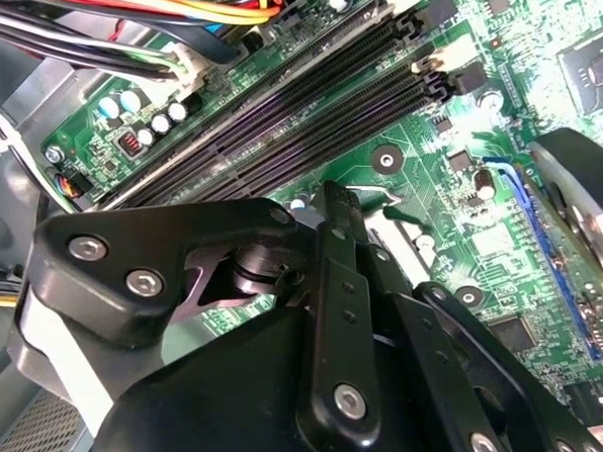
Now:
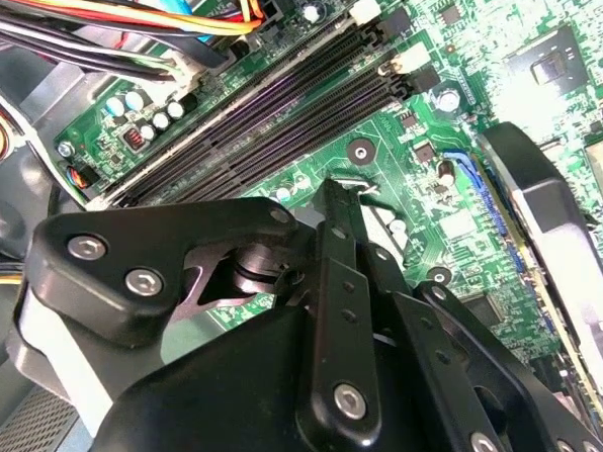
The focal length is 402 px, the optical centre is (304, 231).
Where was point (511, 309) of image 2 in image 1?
[547, 333]
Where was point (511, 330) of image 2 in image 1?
[545, 354]
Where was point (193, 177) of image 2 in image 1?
[197, 186]
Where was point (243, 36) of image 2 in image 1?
[256, 27]
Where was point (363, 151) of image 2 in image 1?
[389, 158]
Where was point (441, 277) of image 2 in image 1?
[471, 297]
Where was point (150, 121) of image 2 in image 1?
[148, 124]
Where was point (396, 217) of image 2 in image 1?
[423, 232]
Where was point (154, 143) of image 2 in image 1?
[153, 148]
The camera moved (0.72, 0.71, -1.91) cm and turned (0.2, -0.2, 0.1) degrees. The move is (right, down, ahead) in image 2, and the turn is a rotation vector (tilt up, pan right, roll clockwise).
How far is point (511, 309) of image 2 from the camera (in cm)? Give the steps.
In image 1: (547, 333)
Lens distortion: small
Corrected for the turn = (547, 333) rotated by (-0.2, 0.2, -0.1) degrees = (549, 334)
Shift in x = 549 - 511 = 38 px
Pixels from centre = 549 - 304 = 245 px
Depth = (focal length * move right - pixels from centre * move ahead) / shift = (402 * 0.72 - 245 * (-1.91)) / 38 = (289.44 - (-467.95)) / 38 = 757.39 / 38 = 19.9 cm
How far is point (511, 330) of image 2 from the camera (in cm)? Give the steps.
In image 1: (545, 354)
Lens distortion: small
Corrected for the turn = (545, 354) rotated by (-0.2, 0.2, -0.1) degrees = (547, 355)
Shift in x = 547 - 511 = 36 px
Pixels from centre = 547 - 304 = 243 px
Depth = (focal length * move right - pixels from centre * move ahead) / shift = (402 * 0.72 - 243 * (-1.91)) / 36 = (289.44 - (-464.13)) / 36 = 753.57 / 36 = 20.9 cm
